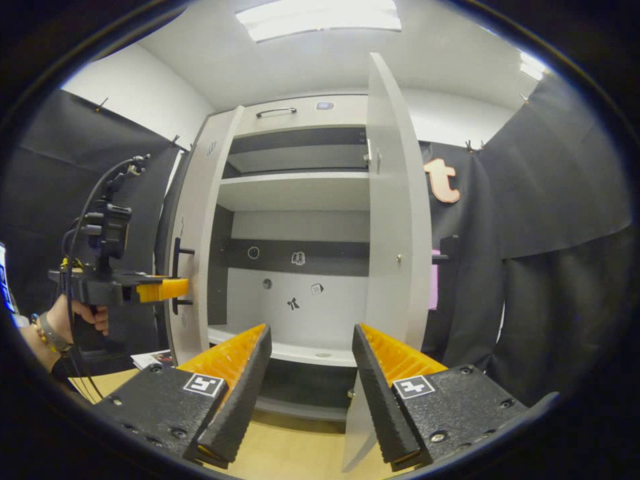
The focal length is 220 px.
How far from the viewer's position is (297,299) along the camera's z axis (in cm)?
70.9

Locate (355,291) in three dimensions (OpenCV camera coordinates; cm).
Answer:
(11.6, 19.0, 67.6)

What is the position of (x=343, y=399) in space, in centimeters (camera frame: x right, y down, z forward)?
(9.2, 64.3, 55.4)

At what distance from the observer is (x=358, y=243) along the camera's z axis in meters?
0.689

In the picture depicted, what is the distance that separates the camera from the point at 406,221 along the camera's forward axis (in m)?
0.159

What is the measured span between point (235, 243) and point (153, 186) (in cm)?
80.4

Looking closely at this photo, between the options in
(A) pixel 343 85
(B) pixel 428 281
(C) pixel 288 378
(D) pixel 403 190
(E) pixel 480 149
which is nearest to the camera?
(B) pixel 428 281

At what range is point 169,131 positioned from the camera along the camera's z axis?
1.060 metres

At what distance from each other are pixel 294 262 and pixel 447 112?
155.1 centimetres

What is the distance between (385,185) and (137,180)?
1280mm

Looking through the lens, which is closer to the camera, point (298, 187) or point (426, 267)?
point (426, 267)

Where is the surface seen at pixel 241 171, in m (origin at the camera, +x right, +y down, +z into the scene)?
(-0.306, -0.310, 0.760)

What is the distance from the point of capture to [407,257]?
15.4 cm

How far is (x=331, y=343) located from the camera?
0.661 meters

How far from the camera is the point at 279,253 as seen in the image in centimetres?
74.1

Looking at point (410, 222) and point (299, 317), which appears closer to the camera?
point (410, 222)

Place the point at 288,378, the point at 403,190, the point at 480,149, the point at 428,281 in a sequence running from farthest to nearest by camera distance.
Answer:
1. the point at 480,149
2. the point at 288,378
3. the point at 403,190
4. the point at 428,281

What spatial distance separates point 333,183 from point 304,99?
338 millimetres

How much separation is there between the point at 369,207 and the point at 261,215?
0.394m

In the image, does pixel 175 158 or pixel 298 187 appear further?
pixel 175 158

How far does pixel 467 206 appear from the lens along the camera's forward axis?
0.889 meters

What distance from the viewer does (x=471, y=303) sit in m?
0.803

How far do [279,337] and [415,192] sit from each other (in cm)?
73.8
